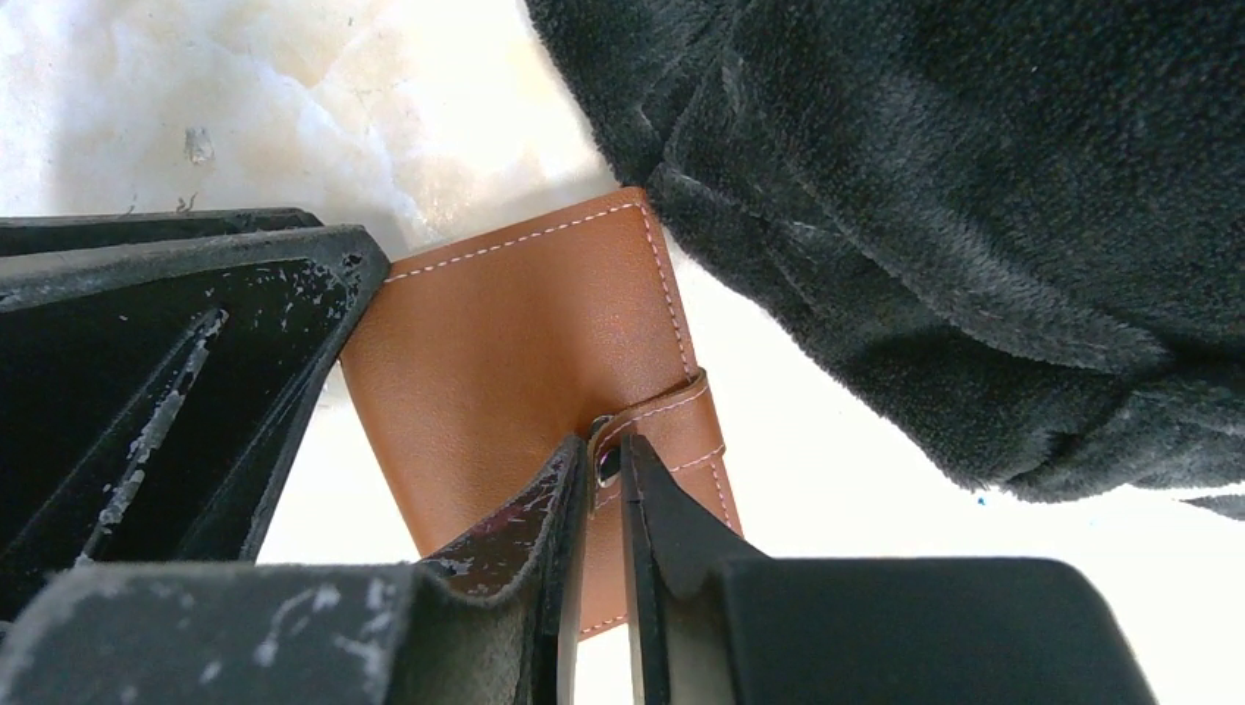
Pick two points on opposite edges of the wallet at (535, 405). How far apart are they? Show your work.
True size ≈ 7.8 cm
Edges: (377, 456), (693, 356)
Size in pixels = sqrt((693 - 377)^2 + (456 - 356)^2) = 331 px
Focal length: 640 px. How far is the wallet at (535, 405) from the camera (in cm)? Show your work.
Depth = focal length * true size / size in pixels = 640 * 7.8 / 331 = 15.1 cm
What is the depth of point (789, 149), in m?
0.108
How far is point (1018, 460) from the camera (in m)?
0.124
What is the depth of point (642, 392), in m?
0.152
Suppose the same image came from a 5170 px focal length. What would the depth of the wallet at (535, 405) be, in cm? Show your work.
Depth = focal length * true size / size in pixels = 5170 * 7.8 / 331 = 121.8 cm
